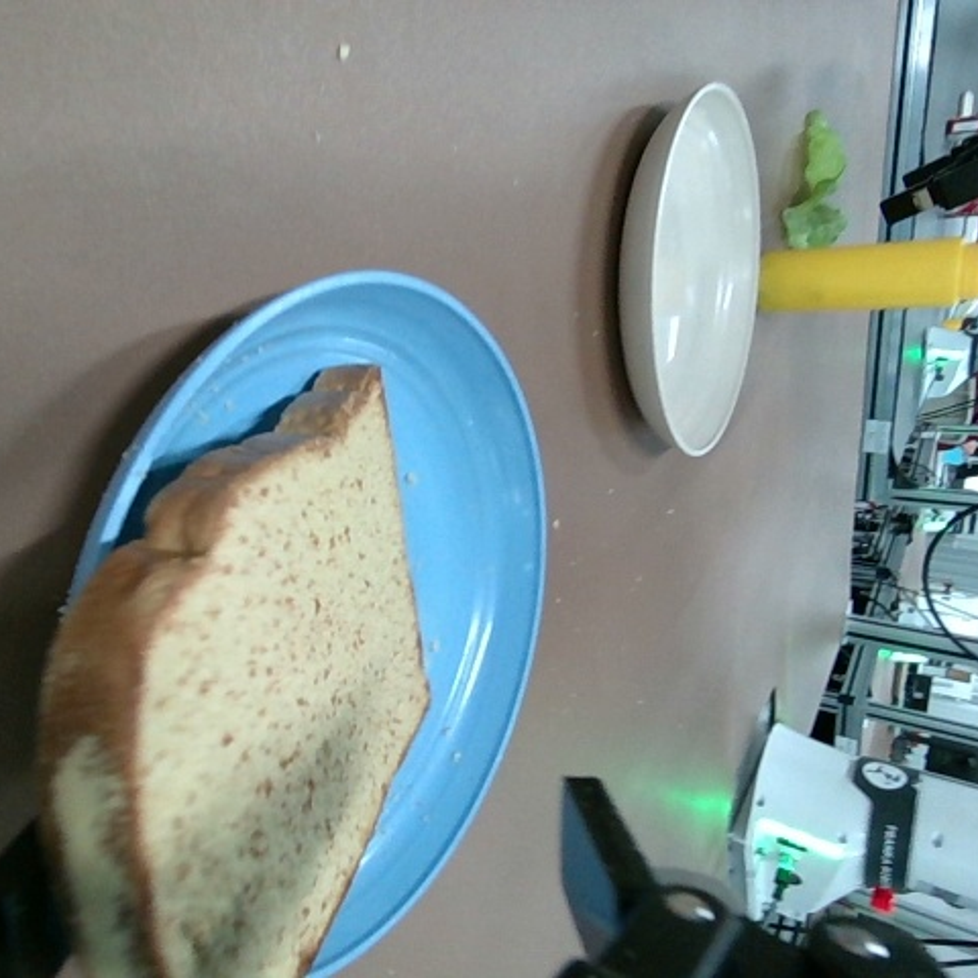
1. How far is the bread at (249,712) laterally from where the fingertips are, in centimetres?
Left: 1.6 cm.
